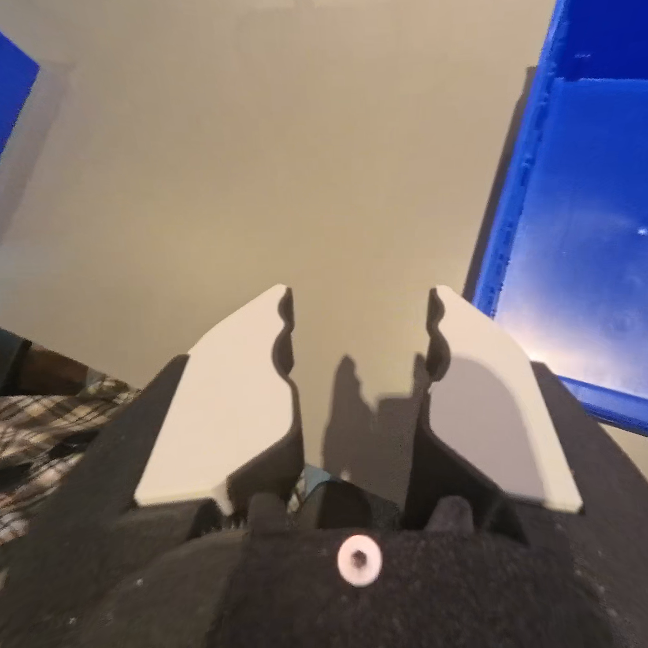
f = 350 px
Is point column 640, row 505 or is point column 64, row 339 the farther one from the camera? Return JSON.
Answer:
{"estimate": "point column 64, row 339"}
how far point column 350, row 358 from point column 579, row 369
Answer in metres. Return JSON.
Answer:
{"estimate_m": 0.186}
Point column 350, row 358 is less than 0.16 metres from camera, true? Return JSON.
Answer:
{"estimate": false}
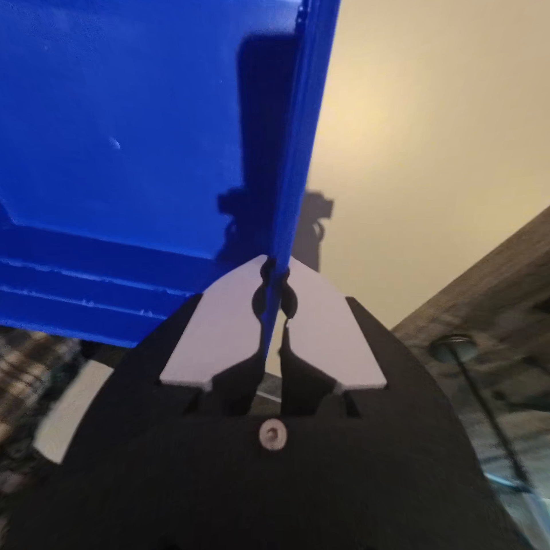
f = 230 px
Is point column 100, row 312 or is point column 427, row 359 the farther one from the camera? Return JSON.
Answer:
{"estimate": "point column 427, row 359"}
how far point column 427, row 359 from point column 285, row 129
Answer in metres. Return JSON.
Answer:
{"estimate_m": 1.687}
Point column 423, row 310 is less than 2 metres from camera, true? Return JSON.
Answer:
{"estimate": true}
